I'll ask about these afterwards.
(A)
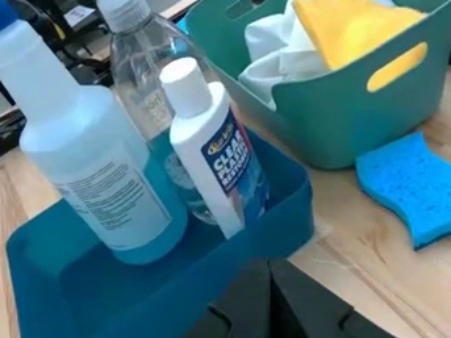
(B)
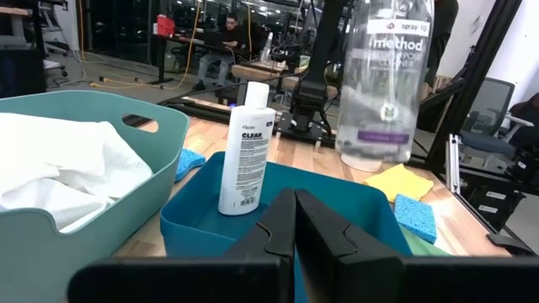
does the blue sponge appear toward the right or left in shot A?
right
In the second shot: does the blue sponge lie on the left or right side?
right
